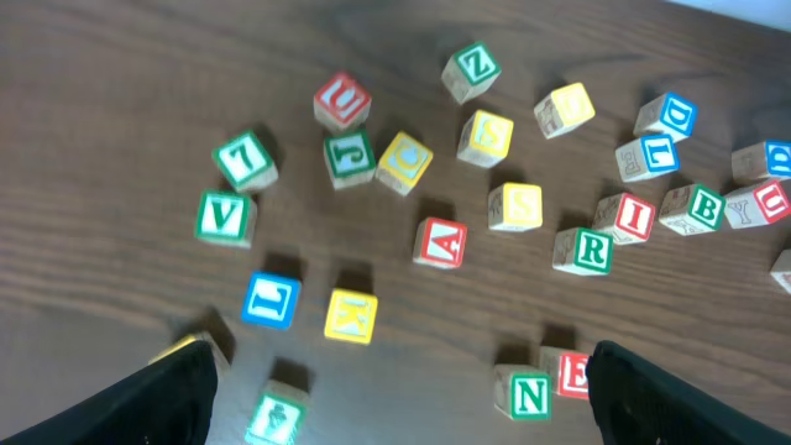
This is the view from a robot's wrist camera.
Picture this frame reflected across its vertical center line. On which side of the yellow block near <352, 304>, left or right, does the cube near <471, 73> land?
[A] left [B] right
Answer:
A
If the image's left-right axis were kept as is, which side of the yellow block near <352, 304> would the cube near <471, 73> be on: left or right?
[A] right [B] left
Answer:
A
